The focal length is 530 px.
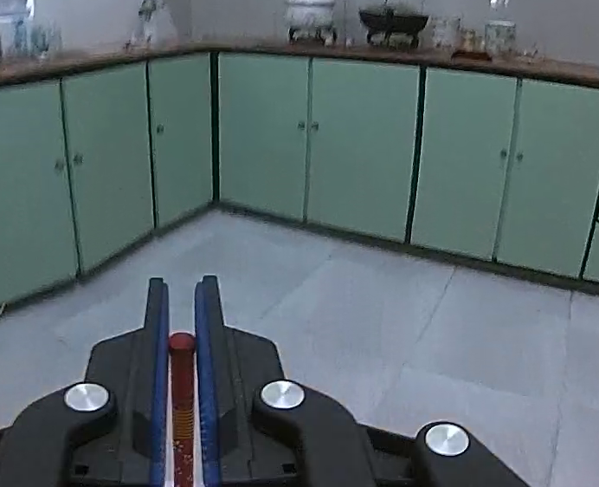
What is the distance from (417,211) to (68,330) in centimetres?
135.5

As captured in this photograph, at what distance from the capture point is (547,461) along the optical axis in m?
1.147

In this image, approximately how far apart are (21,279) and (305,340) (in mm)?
933

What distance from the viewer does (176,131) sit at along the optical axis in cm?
212.3

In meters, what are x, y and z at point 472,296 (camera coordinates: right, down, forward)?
(0.631, 0.206, 1.862)

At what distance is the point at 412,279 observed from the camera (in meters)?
1.989

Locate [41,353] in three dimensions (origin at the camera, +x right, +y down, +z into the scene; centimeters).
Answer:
(-73.6, 34.9, 141.2)

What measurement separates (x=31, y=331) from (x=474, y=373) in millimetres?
1341

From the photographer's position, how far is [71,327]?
1.551m

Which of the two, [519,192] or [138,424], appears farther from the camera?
[519,192]

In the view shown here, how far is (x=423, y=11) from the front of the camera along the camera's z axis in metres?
2.264

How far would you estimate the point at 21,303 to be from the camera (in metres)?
1.631

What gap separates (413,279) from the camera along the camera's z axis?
1990 millimetres

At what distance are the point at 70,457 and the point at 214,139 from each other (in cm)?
239.5

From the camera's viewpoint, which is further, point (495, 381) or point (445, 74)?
point (445, 74)

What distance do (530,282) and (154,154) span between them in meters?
1.572

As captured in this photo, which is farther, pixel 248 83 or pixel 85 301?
pixel 248 83

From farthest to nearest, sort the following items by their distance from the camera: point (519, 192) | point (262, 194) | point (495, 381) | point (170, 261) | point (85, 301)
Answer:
point (262, 194) → point (170, 261) → point (519, 192) → point (85, 301) → point (495, 381)

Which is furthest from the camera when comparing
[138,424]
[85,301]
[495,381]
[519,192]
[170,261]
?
[170,261]

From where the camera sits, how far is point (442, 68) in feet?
5.954

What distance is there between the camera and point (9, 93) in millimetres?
1340

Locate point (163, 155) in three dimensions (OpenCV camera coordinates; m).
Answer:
(-0.549, -0.353, 2.078)

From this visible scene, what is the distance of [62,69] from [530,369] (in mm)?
1726
